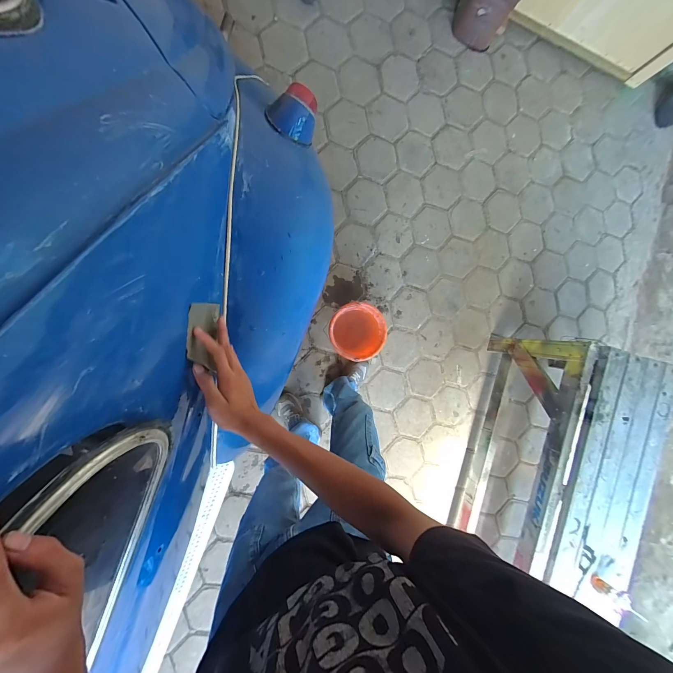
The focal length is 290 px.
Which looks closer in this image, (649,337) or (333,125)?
(333,125)

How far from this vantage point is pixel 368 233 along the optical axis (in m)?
1.36

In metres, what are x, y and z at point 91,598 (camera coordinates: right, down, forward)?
(-0.272, 0.290, 0.323)

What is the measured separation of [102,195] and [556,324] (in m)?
1.86

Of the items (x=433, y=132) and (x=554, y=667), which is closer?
(x=554, y=667)

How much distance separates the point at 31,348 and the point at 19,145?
0.506 ft

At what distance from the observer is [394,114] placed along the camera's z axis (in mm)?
1321

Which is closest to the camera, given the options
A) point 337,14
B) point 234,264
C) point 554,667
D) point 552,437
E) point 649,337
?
point 554,667

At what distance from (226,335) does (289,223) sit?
251mm

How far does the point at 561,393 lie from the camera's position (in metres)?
1.04

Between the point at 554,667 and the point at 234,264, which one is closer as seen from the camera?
the point at 554,667

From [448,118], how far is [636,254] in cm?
122.7

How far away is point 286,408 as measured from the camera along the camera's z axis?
1.27 m

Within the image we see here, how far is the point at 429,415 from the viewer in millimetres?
1448

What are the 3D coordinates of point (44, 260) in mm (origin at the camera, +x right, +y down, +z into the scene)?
(-219, -57, 218)

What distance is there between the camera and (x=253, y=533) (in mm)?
579

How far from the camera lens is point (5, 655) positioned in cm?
18.5

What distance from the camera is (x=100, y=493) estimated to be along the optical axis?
0.28 metres

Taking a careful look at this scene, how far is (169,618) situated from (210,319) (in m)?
1.20

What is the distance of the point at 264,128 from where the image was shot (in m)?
0.64

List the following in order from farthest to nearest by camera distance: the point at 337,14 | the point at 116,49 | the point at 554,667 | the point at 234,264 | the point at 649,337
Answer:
the point at 649,337, the point at 337,14, the point at 234,264, the point at 116,49, the point at 554,667

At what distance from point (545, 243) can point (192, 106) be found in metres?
1.68

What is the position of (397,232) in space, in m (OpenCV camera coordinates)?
(0.287, -0.494, 1.381)
